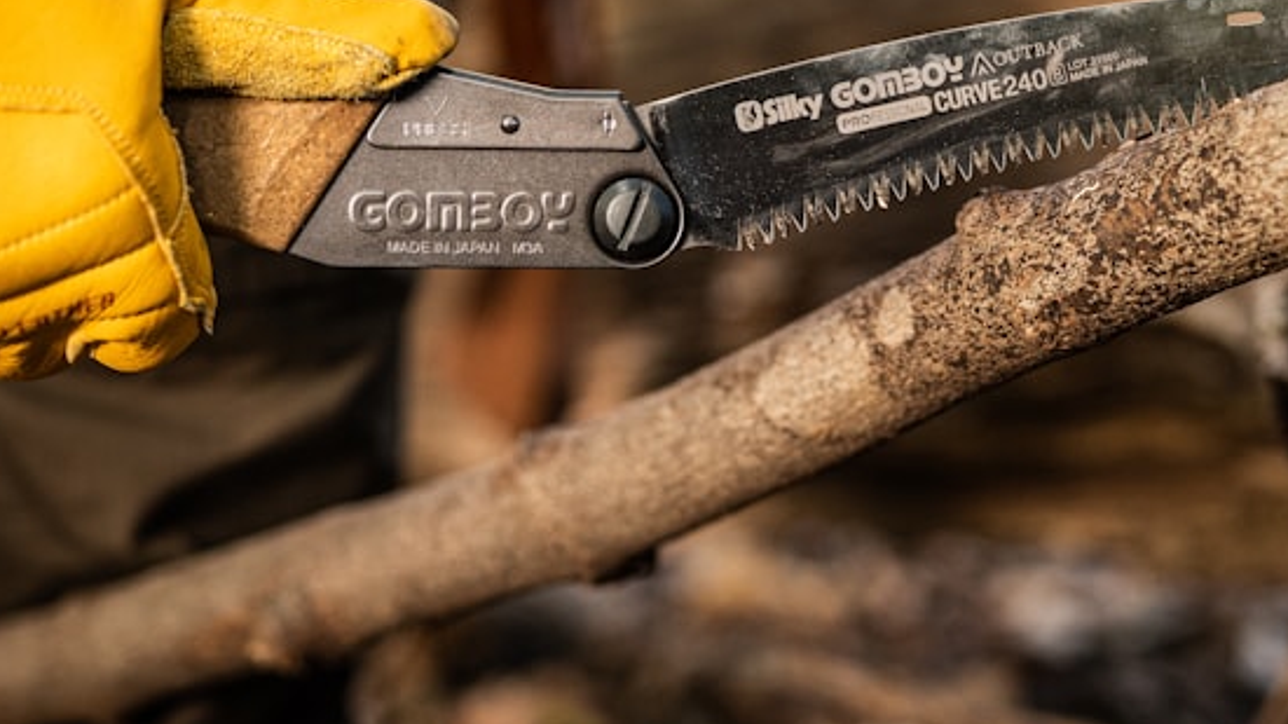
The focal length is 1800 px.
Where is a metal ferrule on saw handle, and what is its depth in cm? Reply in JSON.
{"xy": [495, 183], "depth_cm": 49.1}
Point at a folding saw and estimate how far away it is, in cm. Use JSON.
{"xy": [773, 130], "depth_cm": 50.2}
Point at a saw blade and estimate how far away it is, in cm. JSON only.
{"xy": [1010, 99], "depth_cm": 49.2}
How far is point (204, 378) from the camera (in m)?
0.68
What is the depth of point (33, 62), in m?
0.44
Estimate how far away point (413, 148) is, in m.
0.48
